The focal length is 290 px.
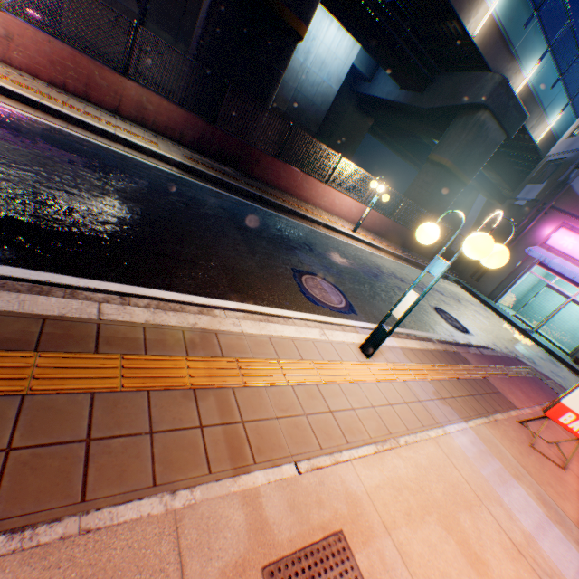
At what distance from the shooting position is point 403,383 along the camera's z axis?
13.6 feet

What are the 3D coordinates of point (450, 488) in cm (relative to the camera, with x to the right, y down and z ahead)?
(161, 200, 291)

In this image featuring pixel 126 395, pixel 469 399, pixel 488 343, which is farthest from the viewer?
pixel 488 343

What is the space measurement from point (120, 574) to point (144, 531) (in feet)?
0.58

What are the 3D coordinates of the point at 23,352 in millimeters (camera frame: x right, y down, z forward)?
(-1776, 419, 1930)

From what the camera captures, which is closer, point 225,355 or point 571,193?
point 225,355

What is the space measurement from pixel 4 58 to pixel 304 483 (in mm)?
10670

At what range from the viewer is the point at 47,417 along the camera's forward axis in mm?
1709

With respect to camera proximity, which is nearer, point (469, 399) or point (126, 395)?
point (126, 395)

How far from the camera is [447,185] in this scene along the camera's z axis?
17.6 metres

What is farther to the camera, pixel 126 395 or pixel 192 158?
pixel 192 158

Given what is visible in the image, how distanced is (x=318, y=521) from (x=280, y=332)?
1.96m

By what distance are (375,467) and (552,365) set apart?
13.8m

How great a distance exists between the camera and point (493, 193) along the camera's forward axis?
116 feet

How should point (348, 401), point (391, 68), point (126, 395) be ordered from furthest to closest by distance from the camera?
point (391, 68)
point (348, 401)
point (126, 395)

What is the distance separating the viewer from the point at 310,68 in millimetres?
19281

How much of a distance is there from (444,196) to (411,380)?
57.0 feet

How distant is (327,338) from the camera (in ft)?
13.4

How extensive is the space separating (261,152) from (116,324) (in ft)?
31.1

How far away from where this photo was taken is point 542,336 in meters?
15.7

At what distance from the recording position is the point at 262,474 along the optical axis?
6.81ft

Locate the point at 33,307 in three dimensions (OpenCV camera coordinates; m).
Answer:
(-1.97, 0.14, 2.23)

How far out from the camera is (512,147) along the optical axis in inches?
886
